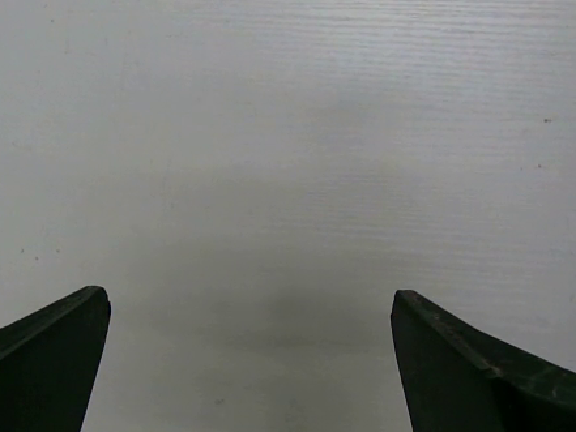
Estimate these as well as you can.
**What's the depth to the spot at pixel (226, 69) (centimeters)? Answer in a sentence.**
Looking through the camera, the spot at pixel (226, 69) is about 25 centimetres away.

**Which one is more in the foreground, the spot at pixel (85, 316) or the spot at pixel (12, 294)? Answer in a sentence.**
In the depth comparison of the spot at pixel (85, 316) and the spot at pixel (12, 294), the closer one is the spot at pixel (85, 316).

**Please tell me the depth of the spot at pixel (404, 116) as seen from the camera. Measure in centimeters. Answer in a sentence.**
The spot at pixel (404, 116) is at a depth of 25 centimetres.

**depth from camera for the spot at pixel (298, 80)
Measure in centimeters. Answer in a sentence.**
The z-distance from the camera to the spot at pixel (298, 80) is 25 centimetres.

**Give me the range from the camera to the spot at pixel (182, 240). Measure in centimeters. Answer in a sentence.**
The spot at pixel (182, 240) has a depth from the camera of 27 centimetres.

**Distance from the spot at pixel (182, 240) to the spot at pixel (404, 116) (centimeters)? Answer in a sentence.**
The vector from the spot at pixel (404, 116) to the spot at pixel (182, 240) has a length of 13 centimetres.

